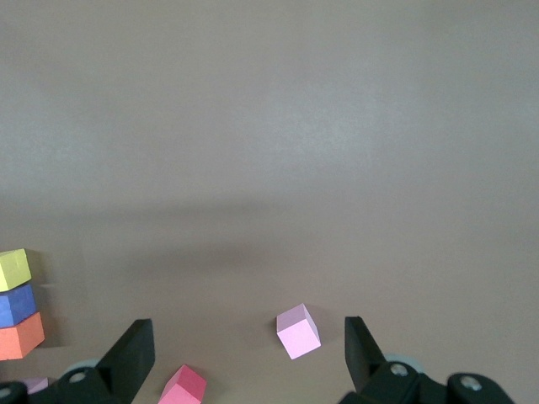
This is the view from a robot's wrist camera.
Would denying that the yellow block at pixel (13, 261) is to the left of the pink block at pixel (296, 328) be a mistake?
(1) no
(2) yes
2
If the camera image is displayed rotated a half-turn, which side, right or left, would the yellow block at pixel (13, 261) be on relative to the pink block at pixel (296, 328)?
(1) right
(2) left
1
